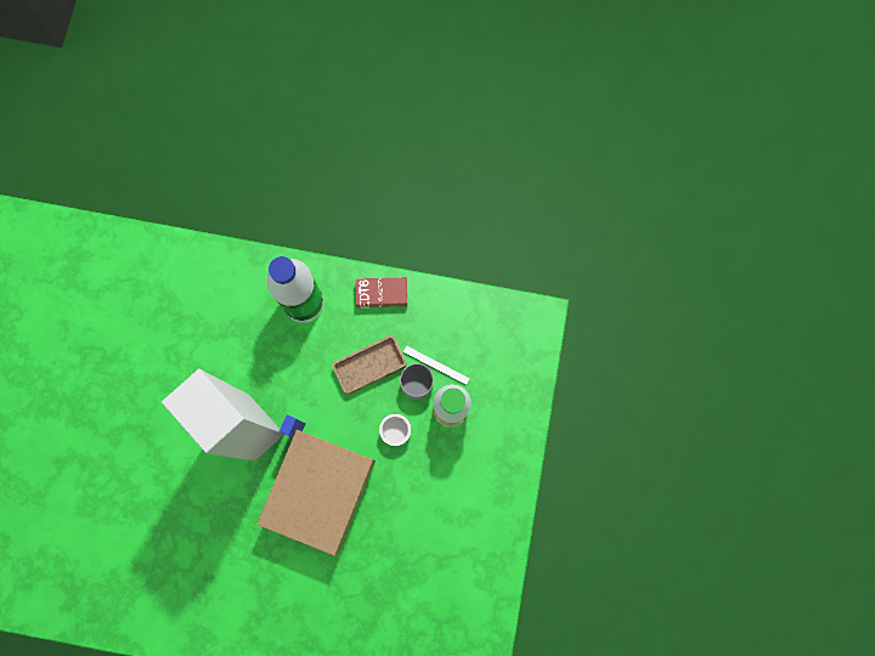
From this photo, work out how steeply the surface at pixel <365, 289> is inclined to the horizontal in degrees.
0
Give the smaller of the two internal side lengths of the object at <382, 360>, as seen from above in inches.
1.6
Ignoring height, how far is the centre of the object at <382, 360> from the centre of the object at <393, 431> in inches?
3.7
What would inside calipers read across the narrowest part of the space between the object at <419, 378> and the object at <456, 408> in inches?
0.4
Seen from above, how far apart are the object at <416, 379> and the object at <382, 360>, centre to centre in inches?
2.7
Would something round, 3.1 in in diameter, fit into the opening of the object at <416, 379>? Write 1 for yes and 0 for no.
0
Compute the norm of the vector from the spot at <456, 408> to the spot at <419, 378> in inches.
5.2
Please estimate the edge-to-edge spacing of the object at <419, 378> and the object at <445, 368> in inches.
0.3
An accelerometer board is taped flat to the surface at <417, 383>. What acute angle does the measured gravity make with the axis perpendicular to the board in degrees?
0
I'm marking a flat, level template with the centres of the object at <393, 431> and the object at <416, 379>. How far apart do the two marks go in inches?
2.7
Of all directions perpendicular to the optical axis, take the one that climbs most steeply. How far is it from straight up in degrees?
79
